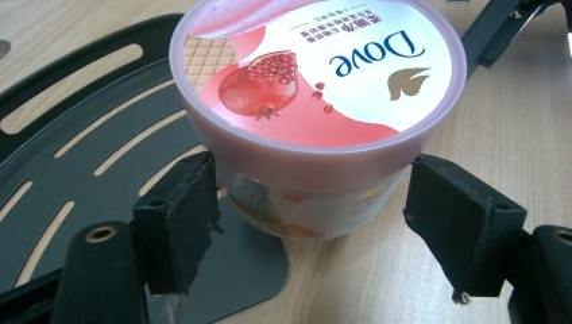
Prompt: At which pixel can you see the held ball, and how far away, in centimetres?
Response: This photo doesn't show any held ball.

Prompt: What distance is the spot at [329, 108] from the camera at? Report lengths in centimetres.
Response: The spot at [329, 108] has a depth from the camera of 7.5cm.

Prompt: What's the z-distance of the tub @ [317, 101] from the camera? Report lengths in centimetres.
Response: The estimated depth of the tub @ [317, 101] from the camera is 7.6cm.

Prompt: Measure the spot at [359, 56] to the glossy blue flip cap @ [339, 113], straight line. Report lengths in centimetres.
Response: The camera can't see the glossy blue flip cap from here.

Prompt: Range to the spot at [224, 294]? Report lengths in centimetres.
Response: The distance from the camera to the spot at [224, 294] is 15.3cm.

